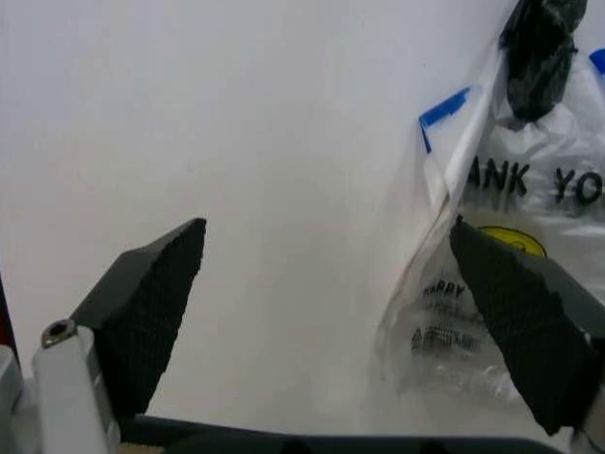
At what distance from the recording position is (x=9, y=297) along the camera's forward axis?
0.540 meters

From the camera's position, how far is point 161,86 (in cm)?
43.6

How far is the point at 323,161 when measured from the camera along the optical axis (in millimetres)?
452

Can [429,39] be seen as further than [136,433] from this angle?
No

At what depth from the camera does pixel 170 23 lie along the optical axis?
416 mm

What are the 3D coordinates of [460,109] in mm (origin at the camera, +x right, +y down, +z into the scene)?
(196, -110, 389)

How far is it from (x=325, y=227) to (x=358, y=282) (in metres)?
0.088

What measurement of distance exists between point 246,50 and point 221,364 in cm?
38.8

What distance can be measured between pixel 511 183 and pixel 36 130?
2.249ft

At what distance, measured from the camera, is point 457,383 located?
1.674ft

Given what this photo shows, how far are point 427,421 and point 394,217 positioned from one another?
30.8 centimetres

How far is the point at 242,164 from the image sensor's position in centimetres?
45.9

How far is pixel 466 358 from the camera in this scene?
1.631ft

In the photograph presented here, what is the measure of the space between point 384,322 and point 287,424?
0.246 metres

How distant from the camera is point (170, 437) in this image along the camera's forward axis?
59.4cm

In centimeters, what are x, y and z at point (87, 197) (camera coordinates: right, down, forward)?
(-33.7, -3.5, 48.3)

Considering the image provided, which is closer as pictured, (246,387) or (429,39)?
(429,39)

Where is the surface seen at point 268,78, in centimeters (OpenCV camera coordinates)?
(-4.6, -15.2, 42.7)

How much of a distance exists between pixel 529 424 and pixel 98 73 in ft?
2.674

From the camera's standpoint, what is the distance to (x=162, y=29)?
1.371ft
